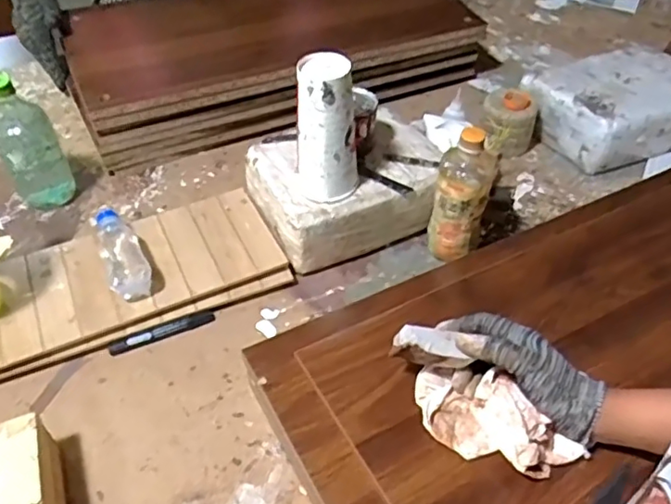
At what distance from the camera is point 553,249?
28.69 inches

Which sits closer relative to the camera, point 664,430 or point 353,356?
point 664,430

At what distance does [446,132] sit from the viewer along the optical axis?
2.925ft

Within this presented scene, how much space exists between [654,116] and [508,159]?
0.236 meters

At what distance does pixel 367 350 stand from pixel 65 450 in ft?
1.126

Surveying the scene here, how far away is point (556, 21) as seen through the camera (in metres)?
1.434

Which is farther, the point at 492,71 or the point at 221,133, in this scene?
the point at 492,71

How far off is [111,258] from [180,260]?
0.290ft

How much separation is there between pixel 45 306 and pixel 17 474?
256mm

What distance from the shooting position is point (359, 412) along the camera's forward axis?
0.566 m

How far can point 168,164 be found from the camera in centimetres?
98.9

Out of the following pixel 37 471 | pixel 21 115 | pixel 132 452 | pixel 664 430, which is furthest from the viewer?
pixel 21 115

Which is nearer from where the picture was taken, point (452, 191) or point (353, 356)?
point (353, 356)

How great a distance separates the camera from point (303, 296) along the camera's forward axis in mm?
785

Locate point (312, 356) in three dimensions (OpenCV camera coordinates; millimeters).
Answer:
(-24, 111, 617)

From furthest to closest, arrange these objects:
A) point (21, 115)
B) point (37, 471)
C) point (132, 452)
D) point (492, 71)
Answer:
point (492, 71) → point (21, 115) → point (132, 452) → point (37, 471)

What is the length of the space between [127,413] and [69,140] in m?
0.599

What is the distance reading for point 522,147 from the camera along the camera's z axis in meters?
1.021

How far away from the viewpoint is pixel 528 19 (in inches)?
56.90

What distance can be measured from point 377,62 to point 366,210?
39.9 cm

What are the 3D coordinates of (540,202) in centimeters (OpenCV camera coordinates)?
(33.3, -8.0, 94.1)

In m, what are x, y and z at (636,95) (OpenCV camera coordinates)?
(0.500, -0.260, 0.965)

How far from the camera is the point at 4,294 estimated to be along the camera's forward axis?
0.743 meters
